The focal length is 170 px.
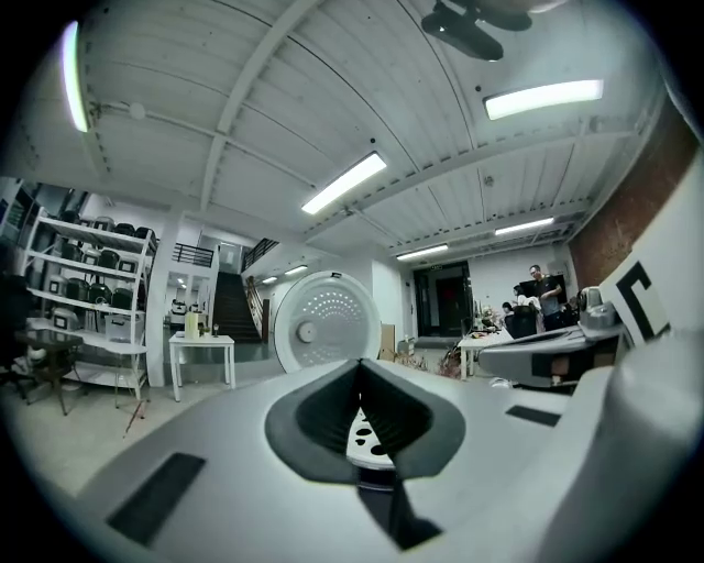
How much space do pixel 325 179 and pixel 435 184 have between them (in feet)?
5.05

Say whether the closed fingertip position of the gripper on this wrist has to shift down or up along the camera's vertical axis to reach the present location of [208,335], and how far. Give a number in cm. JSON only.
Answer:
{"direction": "down", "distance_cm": 73.8}

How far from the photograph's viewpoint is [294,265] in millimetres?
4864

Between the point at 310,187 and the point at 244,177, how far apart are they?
0.92 meters

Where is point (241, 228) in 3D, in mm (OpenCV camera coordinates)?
(-2031, -913, 2528)

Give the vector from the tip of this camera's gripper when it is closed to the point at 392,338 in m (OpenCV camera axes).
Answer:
(0.785, 1.245, 3.400)

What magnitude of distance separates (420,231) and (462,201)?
1.15 metres

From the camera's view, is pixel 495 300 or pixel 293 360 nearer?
pixel 293 360

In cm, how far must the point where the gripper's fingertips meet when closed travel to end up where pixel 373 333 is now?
31.9

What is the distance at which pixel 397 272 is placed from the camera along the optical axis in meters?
4.49

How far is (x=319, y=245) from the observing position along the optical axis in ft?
12.60

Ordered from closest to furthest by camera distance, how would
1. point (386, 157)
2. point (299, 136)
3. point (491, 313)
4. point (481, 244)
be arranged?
point (299, 136) < point (386, 157) < point (491, 313) < point (481, 244)

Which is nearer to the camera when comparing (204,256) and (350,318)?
(350,318)

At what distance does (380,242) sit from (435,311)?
2685 mm

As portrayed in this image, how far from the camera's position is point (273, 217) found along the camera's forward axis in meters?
2.76

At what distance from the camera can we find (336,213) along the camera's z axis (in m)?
2.79

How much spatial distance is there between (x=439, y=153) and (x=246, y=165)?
232.1cm

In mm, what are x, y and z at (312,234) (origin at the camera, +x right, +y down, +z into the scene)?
(-872, -906, 3223)

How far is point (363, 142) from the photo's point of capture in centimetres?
146.8

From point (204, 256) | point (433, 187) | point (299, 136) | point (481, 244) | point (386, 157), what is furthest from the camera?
point (204, 256)

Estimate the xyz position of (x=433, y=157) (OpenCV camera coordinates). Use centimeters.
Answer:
(92.4, -145.4, 160.7)

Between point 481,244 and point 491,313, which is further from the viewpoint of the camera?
point 481,244

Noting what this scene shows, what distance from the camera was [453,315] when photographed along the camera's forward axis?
4.31 metres

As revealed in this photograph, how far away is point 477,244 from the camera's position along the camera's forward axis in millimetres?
3470

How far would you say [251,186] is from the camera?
1.95m

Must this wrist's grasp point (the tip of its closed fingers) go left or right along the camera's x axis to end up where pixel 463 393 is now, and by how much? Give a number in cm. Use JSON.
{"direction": "right", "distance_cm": 4.2}

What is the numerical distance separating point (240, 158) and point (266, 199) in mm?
815
